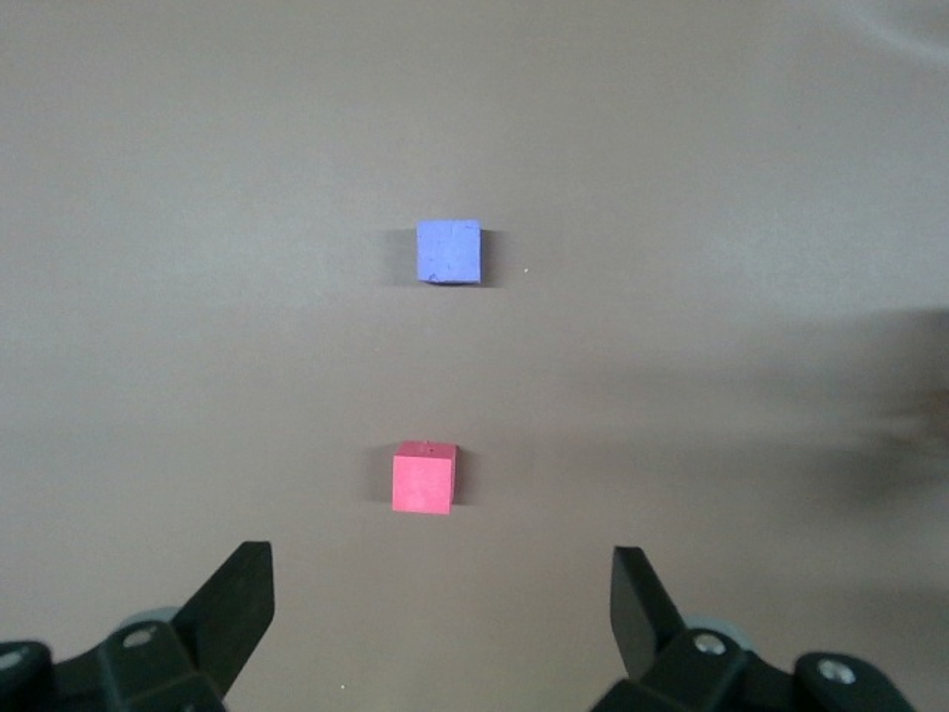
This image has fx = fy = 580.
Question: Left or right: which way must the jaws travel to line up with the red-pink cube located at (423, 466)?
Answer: Left.

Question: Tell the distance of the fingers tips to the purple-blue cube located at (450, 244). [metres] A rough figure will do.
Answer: 0.44 metres from the fingertips.

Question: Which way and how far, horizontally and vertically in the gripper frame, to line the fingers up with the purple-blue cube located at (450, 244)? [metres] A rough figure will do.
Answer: It's 0.02 metres to the left and 0.14 metres up in the gripper's frame.

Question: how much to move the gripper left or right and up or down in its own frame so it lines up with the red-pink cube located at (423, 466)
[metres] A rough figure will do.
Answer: Aligning the claw with the red-pink cube located at (423, 466) in the tool frame takes 0.05 metres to the left and 0.08 metres down.

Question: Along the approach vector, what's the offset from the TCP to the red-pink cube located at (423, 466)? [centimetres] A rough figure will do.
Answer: 42 centimetres from the fingertips.

